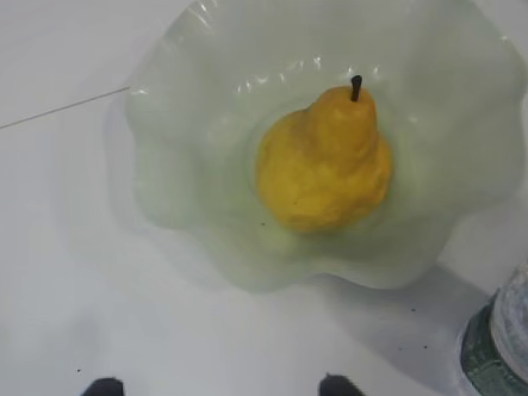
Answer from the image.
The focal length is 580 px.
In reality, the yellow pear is 7.1cm wide.
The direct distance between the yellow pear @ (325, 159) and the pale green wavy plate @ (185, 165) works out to 9.9cm.
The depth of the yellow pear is 29.8cm.
